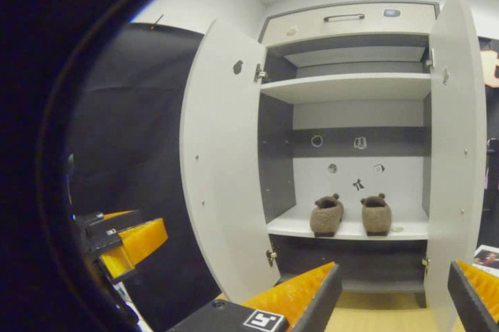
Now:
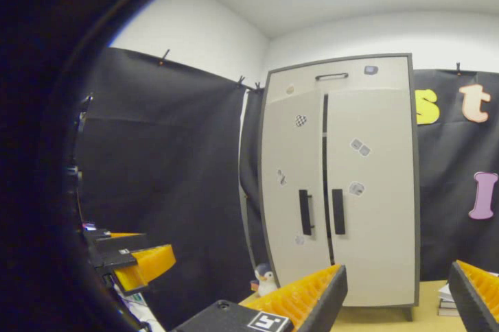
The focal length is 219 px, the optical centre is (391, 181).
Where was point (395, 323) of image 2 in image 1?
[407, 310]
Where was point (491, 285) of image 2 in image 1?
on the gripper
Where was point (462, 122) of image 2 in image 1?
hidden
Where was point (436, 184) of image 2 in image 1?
hidden
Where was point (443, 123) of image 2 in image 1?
hidden
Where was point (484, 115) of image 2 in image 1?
out of view
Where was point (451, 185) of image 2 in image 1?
hidden
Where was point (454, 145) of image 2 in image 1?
hidden
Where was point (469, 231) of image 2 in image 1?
hidden
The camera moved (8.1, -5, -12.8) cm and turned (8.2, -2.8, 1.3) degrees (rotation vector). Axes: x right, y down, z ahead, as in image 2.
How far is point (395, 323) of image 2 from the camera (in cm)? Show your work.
Match in image 1: (407, 310)
Lens distortion: too large to triangulate
Depth ≈ 67.1 cm
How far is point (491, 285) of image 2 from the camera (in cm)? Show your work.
Match in image 1: it moves with the camera, so can't triangulate
Depth ≈ 10.2 cm
